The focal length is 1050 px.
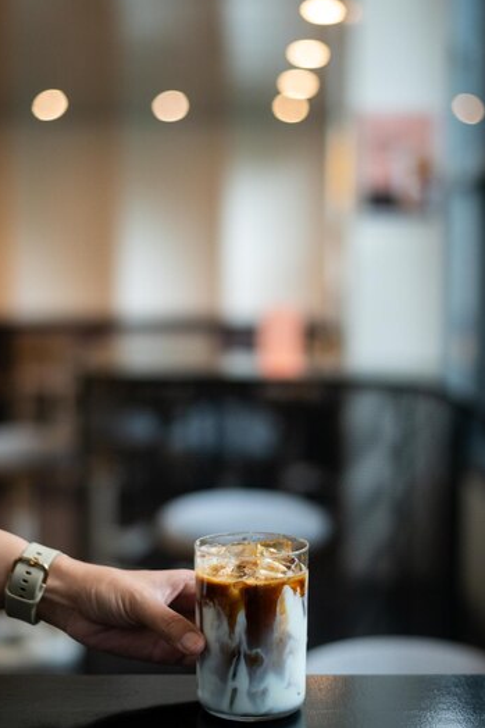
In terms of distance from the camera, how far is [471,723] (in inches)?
34.6

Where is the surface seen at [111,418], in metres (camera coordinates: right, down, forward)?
(-0.48, 0.20, 3.85)

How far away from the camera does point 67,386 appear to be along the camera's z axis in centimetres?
889

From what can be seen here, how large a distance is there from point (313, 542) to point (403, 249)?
5.70ft

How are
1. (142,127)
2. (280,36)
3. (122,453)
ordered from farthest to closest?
(142,127) → (280,36) → (122,453)

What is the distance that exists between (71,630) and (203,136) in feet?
28.8

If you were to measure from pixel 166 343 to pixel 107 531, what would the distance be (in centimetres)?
530

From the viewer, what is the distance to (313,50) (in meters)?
6.55

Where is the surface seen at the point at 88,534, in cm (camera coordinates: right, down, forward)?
(-61, 67, 413)

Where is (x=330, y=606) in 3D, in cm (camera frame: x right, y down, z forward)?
(32, 90, 388)

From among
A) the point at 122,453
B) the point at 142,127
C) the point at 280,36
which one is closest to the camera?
the point at 122,453

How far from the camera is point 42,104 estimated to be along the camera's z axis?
8.87m

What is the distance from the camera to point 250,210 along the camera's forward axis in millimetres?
9671

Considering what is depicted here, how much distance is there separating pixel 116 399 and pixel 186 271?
598 centimetres

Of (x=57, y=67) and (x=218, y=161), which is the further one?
(x=218, y=161)

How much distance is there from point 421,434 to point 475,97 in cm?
120

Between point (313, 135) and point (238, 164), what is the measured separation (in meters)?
0.72

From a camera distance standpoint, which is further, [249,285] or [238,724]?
[249,285]

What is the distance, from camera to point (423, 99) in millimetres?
4060

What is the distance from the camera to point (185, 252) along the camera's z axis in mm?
9674

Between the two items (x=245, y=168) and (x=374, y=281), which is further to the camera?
(x=245, y=168)

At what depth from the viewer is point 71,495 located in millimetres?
6359

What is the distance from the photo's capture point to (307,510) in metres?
2.75
